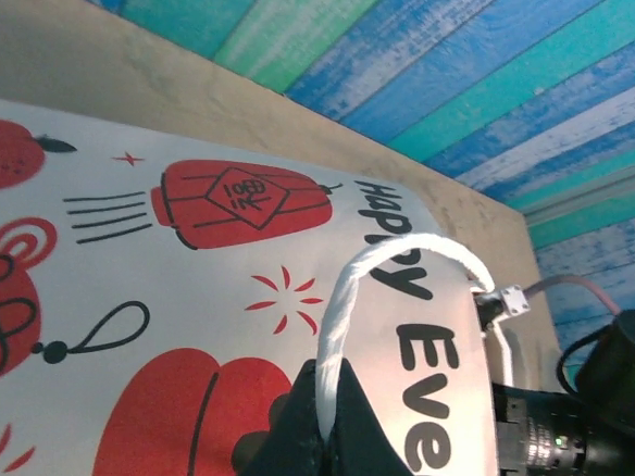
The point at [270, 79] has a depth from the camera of 48.3 cm.
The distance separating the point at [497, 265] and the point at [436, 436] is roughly 59.5 cm.
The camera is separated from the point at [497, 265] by 71.0 cm.
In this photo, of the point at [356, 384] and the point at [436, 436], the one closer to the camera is the point at [356, 384].
